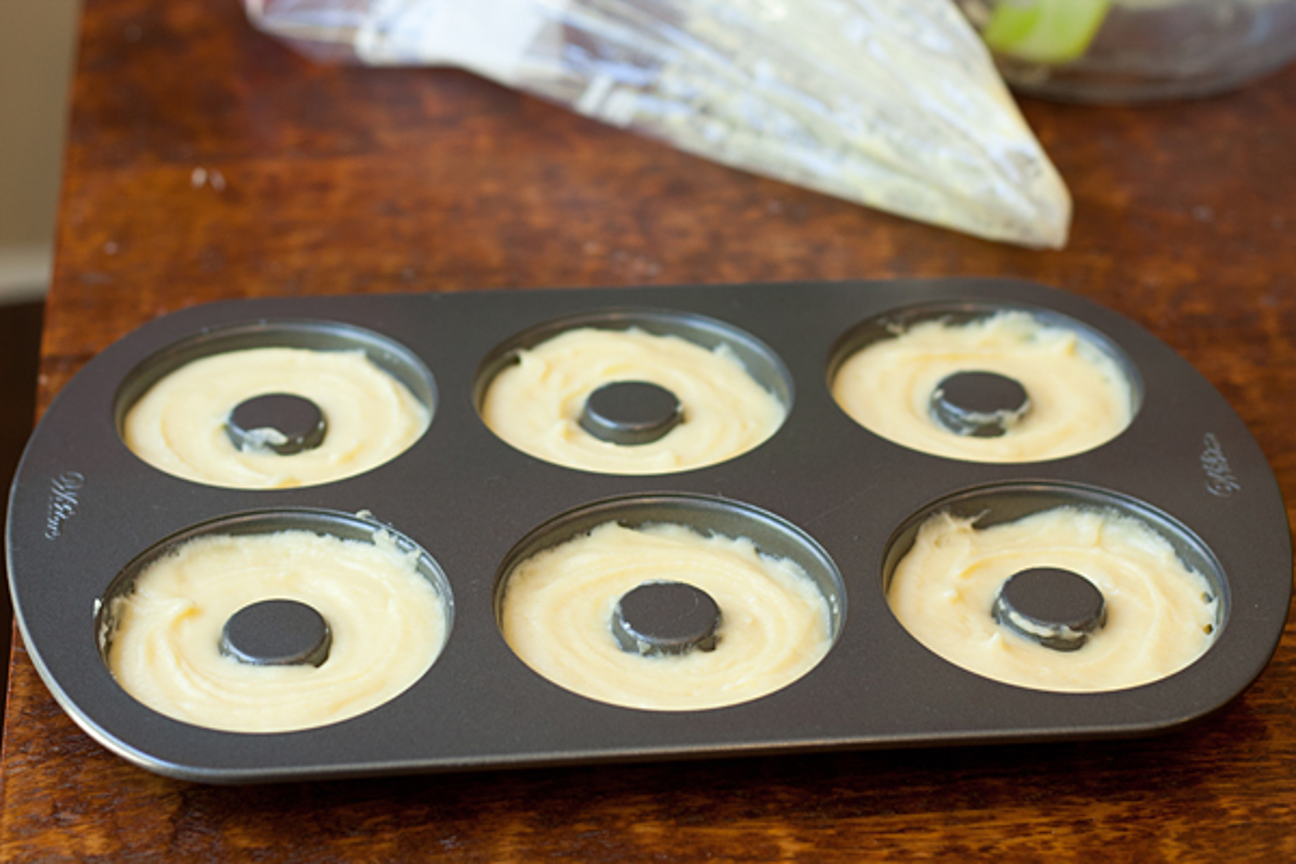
real length of the batter-filled mold at pixel (273, 623)? (in metres)
around 0.082 m
